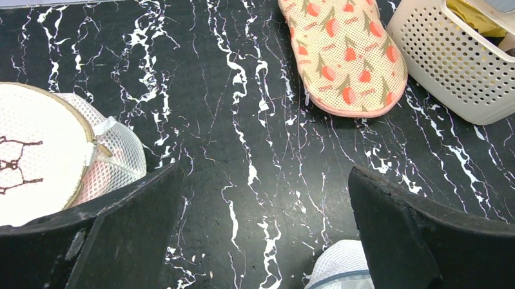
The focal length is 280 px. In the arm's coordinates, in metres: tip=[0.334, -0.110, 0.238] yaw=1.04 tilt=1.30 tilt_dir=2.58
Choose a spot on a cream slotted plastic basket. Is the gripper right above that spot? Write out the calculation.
Cream slotted plastic basket: at (486, 83)
Spot straight below the gripper: (248, 225)
Gap right in the picture ≈ 0.312 m
Gap up in the picture ≈ 0.179 m
Picture right, in the arm's axes = (cos(yaw), sin(yaw)) = (cos(1.04), sin(1.04)) = (0.506, 0.862)
Picture up, in the arm's axes = (-sin(yaw), cos(yaw)) = (-0.862, 0.506)
Move = gap right · picture right + gap up · picture up = 0.312 · (0.506, 0.862) + 0.179 · (-0.862, 0.506) = (0.004, 0.360) m
Goal = tip + move = (0.334, -0.110) + (0.004, 0.360) = (0.338, 0.250) m
Distance to move = √(0.004² + 0.360²) = 0.360 m
Lined up (within 0.02 m)? 0.360 ≥ 0.02, so no
